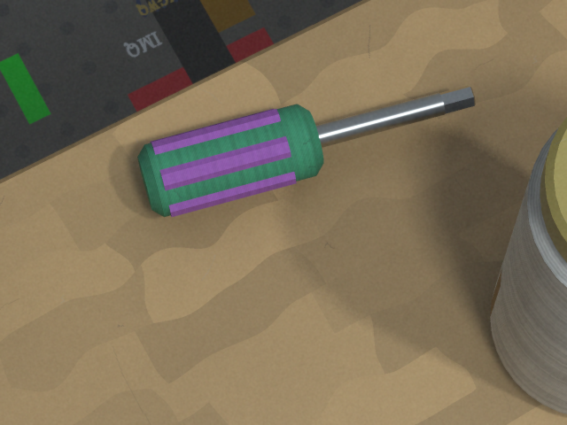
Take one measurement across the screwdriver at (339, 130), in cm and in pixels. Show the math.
Actual size ~ 10.5 cm
Opposite edges: (144, 183), (473, 95)
Apparent size = sqrt((473 - 144)**2 + (183 - 95)**2) = 341 px
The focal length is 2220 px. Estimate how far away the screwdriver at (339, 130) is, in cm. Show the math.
Distance from the camera = focal length * actual size / apparent size = 2220 * 10.5 / 341 = 68.4 cm
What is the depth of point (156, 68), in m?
1.633
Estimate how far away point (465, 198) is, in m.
0.686
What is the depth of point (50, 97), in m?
1.625
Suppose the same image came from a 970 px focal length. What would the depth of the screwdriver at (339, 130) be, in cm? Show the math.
Distance from the camera = focal length * actual size / apparent size = 970 * 10.5 / 341 = 29.9 cm
